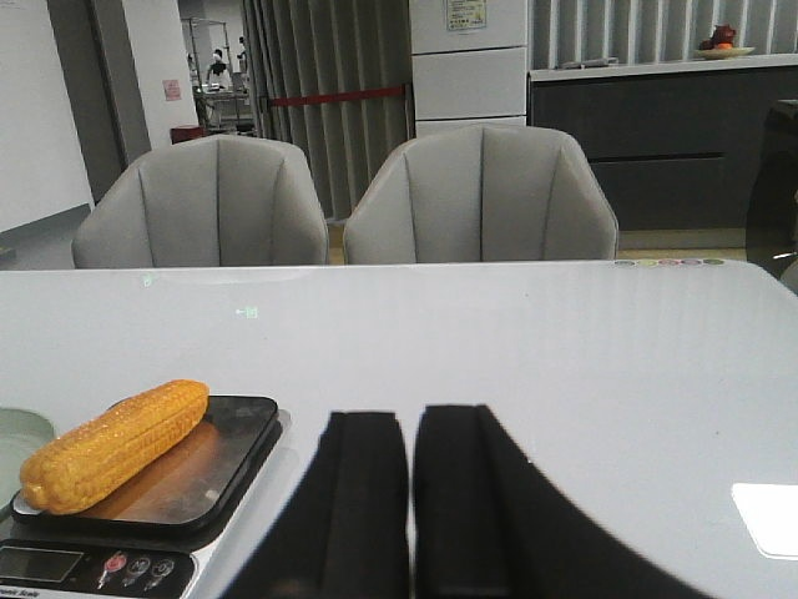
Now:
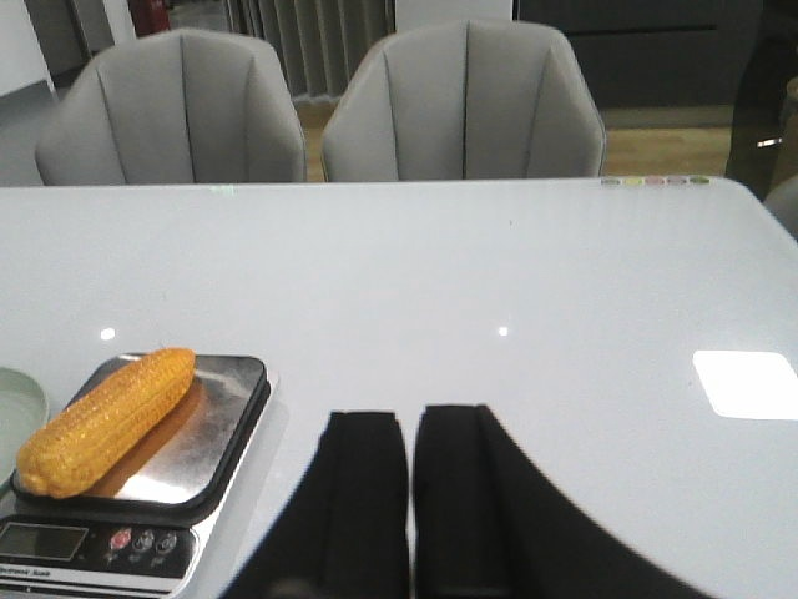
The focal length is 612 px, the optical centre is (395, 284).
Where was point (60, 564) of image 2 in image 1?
[50, 586]
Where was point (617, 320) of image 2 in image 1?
[638, 377]
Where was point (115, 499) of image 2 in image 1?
[114, 521]
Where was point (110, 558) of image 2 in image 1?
[102, 581]
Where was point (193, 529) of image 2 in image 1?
[193, 555]
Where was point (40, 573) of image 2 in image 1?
[28, 593]
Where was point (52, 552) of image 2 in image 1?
[44, 574]
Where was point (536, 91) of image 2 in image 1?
[549, 187]
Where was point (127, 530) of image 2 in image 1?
[123, 555]
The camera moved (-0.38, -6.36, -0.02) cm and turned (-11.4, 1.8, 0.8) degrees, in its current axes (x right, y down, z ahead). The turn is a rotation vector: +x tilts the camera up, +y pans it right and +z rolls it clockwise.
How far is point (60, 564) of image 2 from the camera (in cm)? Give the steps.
In image 1: (50, 586)
Lens distortion: small
Without the rotation = (50, 586) rotated by (11.4, -1.8, -0.8) degrees = (54, 455)
Parallax in y = 455 - 564 = -109 px
Pixels from centre = 455 - 284 = 171 px
Depth = (focal length * move down - pixels from centre * move ahead) / parallax = (612 * (-6.36) - 171 * (-0.02)) / (-109) = (-3892.32 - (-3.42)) / (-109) = -3888.9 / (-109) = 35.7 cm
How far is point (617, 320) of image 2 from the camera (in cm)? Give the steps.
In image 1: (638, 377)
Lens distortion: small
Without the rotation = (638, 377) rotated by (11.4, -1.8, -0.8) degrees = (614, 251)
Parallax in y = 251 - 320 = -69 px
Pixels from centre = 251 - 284 = -33 px
Depth = (focal length * move down - pixels from centre * move ahead) / parallax = (612 * (-6.36) - (-33) * (-0.02)) / (-69) = (-3892.32 - 0.66) / (-69) = -3892.98 / (-69) = 56.4 cm
